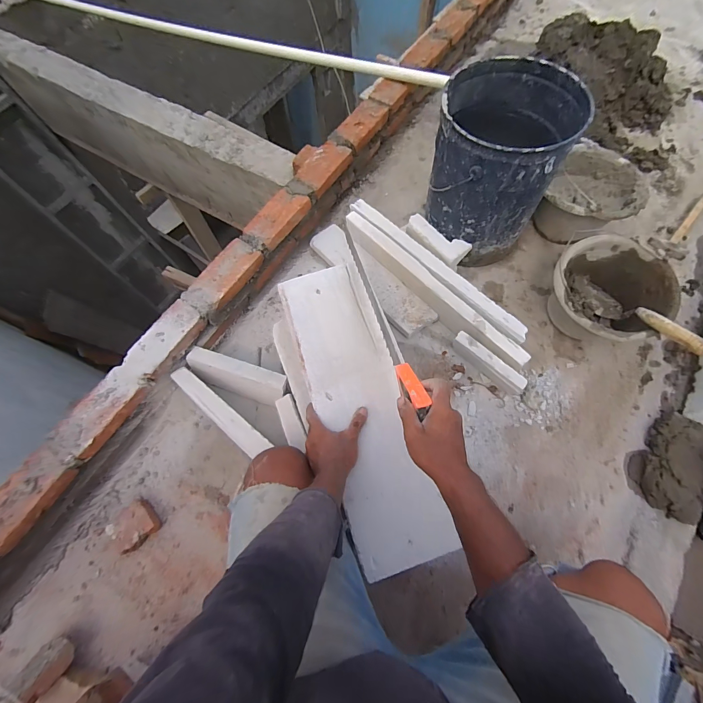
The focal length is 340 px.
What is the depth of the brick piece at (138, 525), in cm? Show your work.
Endpoints: (115, 542), (154, 508)
Actual size: about 11.5 cm
Size in pixels = sqrt((154 - 115)^2 + (542 - 508)^2) = 52 px
Depth = focal length * actual size / size in pixels = 340 * 11.5 / 52 = 75.2 cm
